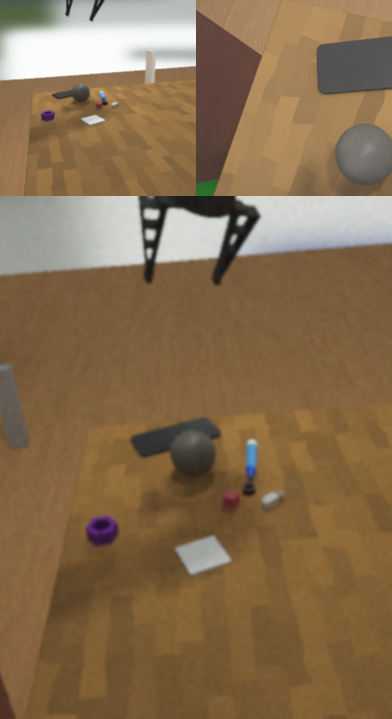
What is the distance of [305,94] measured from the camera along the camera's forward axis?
0.455 m

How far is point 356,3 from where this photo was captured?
4.351ft

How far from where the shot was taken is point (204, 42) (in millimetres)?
872

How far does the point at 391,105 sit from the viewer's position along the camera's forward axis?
41.6 centimetres

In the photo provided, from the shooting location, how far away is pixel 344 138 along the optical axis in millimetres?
370
